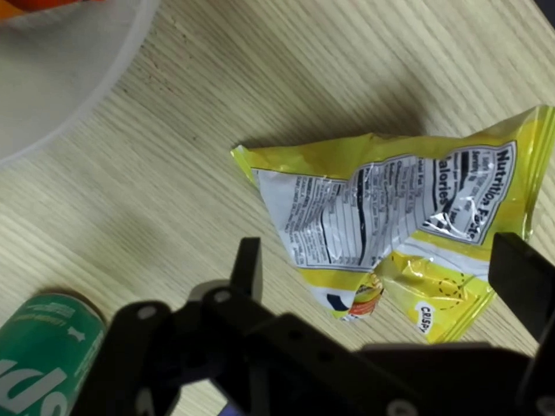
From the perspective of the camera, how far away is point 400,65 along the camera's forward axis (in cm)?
21.2

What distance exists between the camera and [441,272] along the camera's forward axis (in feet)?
0.601

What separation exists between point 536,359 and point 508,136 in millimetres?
94

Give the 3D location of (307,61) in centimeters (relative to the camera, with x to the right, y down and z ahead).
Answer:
(1.5, -7.3, 21.3)

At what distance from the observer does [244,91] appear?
0.219 meters

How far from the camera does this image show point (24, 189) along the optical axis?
9.64 inches

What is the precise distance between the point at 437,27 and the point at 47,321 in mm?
258

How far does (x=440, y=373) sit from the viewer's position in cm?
8.8

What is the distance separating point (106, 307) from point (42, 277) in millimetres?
42

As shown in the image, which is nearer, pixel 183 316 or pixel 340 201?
pixel 183 316

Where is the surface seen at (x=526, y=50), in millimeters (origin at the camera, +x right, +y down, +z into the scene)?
(124, -78, 208)

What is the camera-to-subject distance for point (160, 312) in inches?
4.31

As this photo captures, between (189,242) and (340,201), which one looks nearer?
(340,201)

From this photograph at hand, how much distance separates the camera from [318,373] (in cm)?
8.1

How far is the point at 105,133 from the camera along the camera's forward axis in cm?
23.1

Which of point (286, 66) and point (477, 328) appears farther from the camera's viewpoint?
point (477, 328)

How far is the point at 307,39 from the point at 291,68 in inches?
0.61
